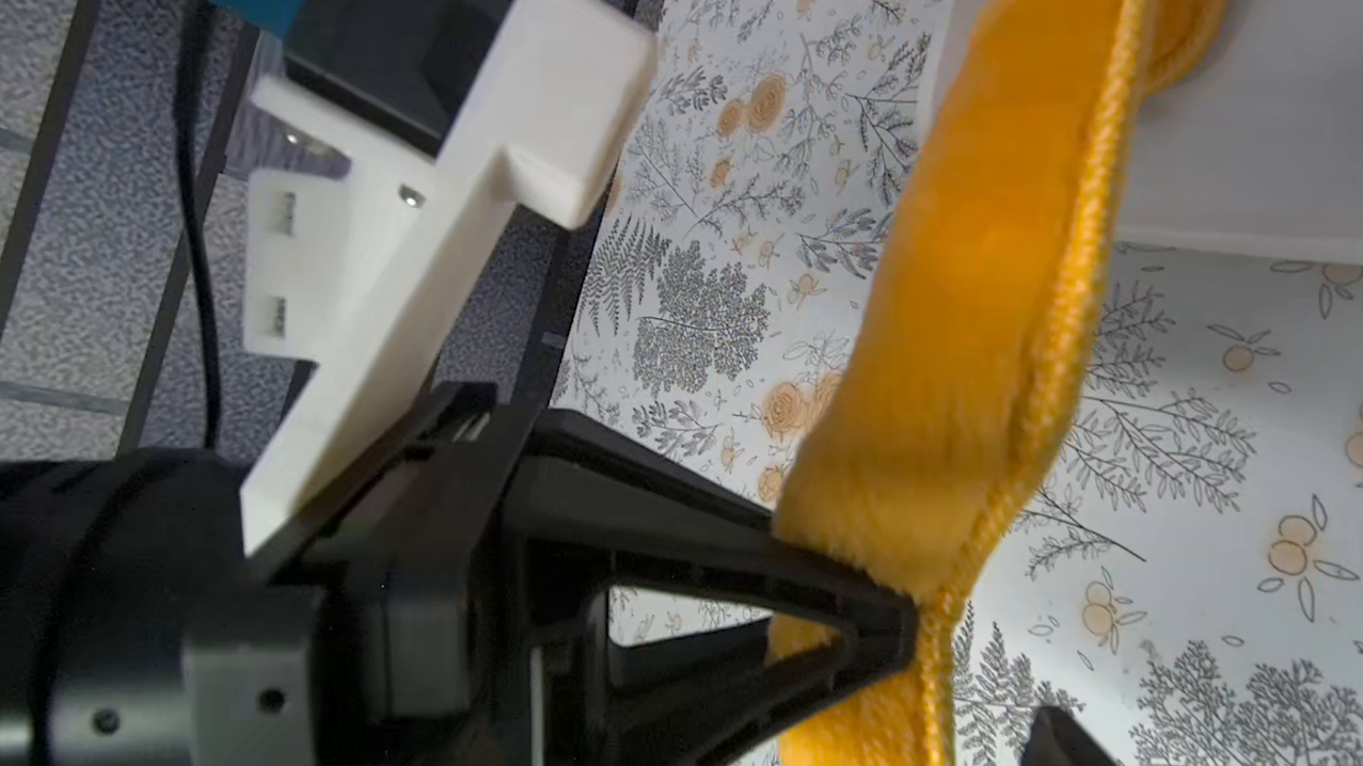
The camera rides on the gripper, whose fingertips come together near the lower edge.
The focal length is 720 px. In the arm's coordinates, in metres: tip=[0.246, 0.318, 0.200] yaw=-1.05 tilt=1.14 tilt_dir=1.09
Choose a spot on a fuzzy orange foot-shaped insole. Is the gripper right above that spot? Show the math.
Fuzzy orange foot-shaped insole: at (931, 449)
Where the gripper would land: (1254, 715)
Error right in the image ~ 0.007 m, after correcting for the viewing angle (in raw pixels, the point is left of the landing spot)
Error up in the image ~ 0.043 m
Image right, in the arm's axes = (cos(yaw), sin(yaw)) = (cos(-1.05), sin(-1.05)) = (0.498, -0.867)
Image up, in the arm's axes = (-sin(yaw), cos(yaw)) = (0.867, 0.498)
Move = error right * image right + error up * image up = 0.007 * (0.498, -0.867) + 0.043 * (0.867, 0.498) = (0.041, 0.015) m
New position = tip + move = (0.246, 0.318) + (0.041, 0.015) = (0.287, 0.333) m
Length of the move = sqrt(0.041**2 + 0.015**2) = 0.044 m
Lined up (within 0.02 m)? 0.044 >= 0.02, so no
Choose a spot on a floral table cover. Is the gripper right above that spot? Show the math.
Floral table cover: at (1351, 445)
Where the gripper would land: (1254, 715)
Error right in the image ~ 0.040 m
Error up in the image ~ 0.066 m
Image right, in the arm's axes = (cos(yaw), sin(yaw)) = (cos(-1.05), sin(-1.05)) = (0.498, -0.867)
Image up, in the arm's axes = (-sin(yaw), cos(yaw)) = (0.867, 0.498)
Move = error right * image right + error up * image up = 0.040 * (0.498, -0.867) + 0.066 * (0.867, 0.498) = (0.077, -0.002) m
New position = tip + move = (0.246, 0.318) + (0.077, -0.002) = (0.323, 0.316) m
Length of the move = sqrt(0.077**2 + (-0.002)**2) = 0.077 m
Lined up (within 0.02 m)? 0.077 >= 0.02, so no
